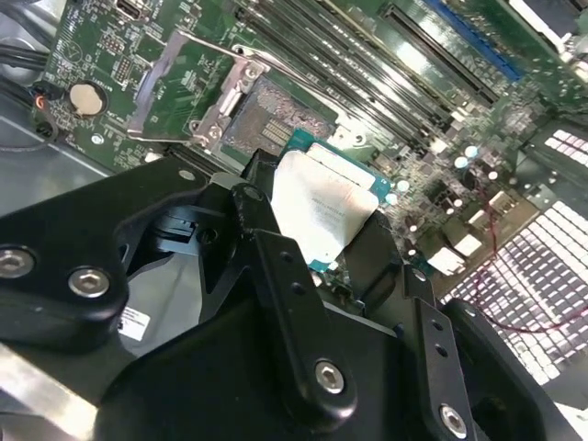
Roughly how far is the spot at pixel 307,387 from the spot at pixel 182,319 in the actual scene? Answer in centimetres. 16.2
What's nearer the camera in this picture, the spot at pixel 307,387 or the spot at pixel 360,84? spot at pixel 307,387
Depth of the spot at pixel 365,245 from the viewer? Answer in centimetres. 14.7
